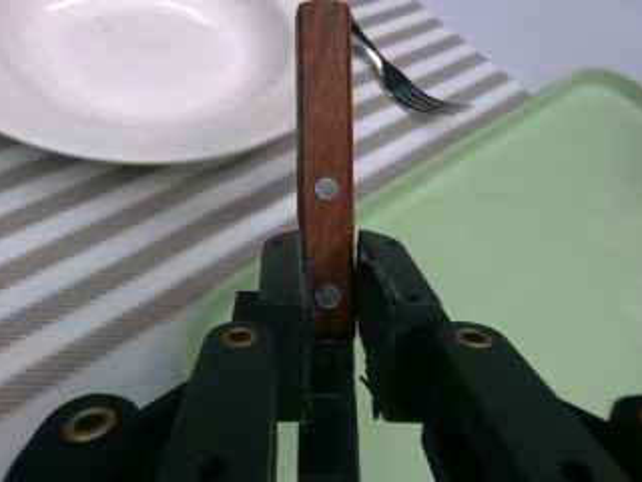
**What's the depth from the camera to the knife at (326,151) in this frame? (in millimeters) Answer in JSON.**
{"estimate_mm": 100}

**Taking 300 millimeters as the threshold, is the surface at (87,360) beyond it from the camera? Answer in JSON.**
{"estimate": false}

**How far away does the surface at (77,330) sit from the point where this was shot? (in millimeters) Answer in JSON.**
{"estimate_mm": 161}

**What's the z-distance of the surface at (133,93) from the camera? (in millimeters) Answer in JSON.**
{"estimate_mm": 220}

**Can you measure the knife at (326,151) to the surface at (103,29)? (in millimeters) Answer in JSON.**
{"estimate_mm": 212}

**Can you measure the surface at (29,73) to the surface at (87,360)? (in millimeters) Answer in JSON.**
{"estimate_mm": 144}

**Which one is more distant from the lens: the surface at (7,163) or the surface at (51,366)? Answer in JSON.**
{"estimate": "surface at (7,163)"}

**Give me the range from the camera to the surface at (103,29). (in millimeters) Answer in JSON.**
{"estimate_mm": 238}

